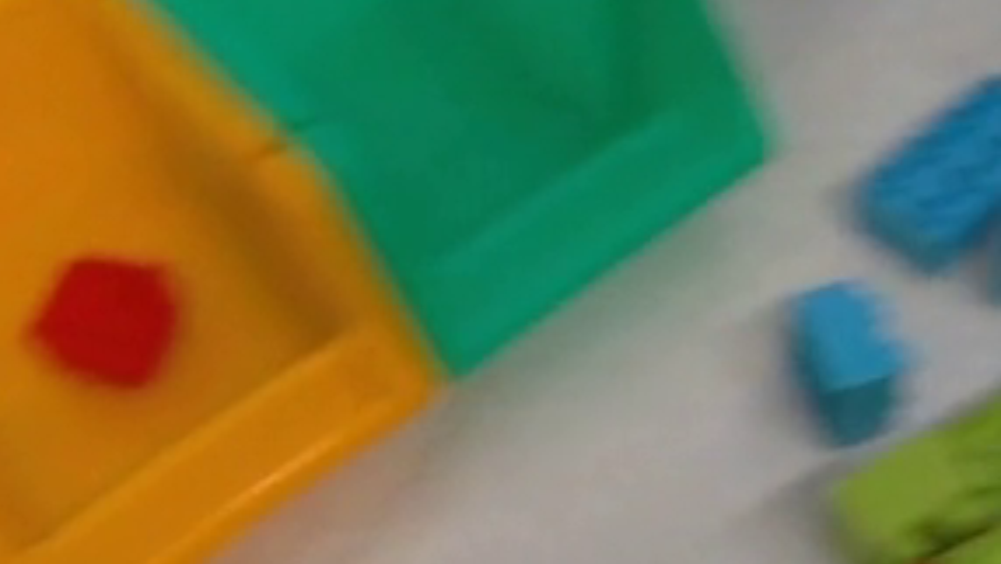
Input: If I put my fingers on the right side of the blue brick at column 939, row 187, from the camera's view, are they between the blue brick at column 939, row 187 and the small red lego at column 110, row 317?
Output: no
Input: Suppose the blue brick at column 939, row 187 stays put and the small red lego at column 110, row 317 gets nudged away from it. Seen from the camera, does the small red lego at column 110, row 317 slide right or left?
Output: left
